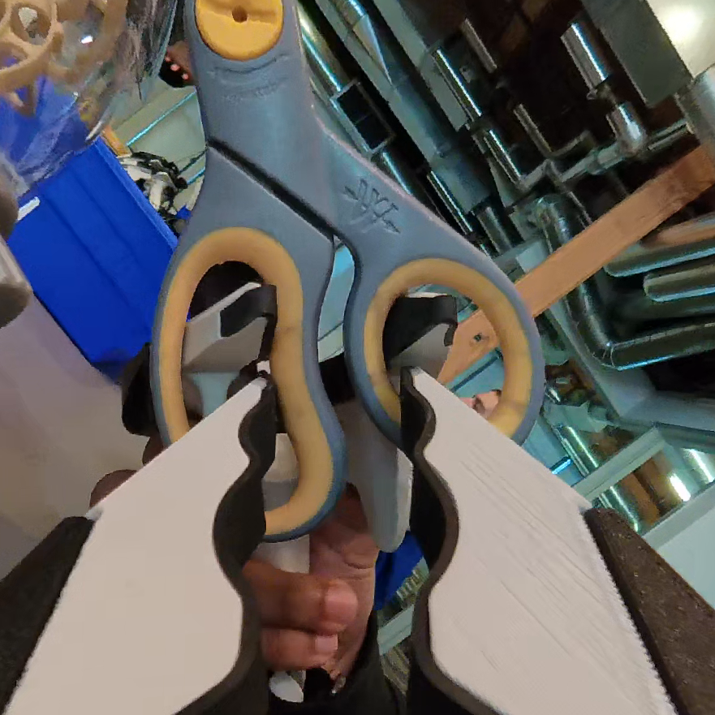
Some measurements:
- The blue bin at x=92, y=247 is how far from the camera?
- The camera depth at the blue bin at x=92, y=247 is 0.479 metres.
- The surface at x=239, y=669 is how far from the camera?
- The camera depth at the surface at x=239, y=669 is 0.067 metres.
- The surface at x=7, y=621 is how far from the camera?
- The camera depth at the surface at x=7, y=621 is 0.072 metres.
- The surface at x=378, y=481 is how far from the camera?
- The camera depth at the surface at x=378, y=481 is 0.173 metres.
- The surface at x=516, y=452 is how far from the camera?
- The camera depth at the surface at x=516, y=452 is 0.107 metres.
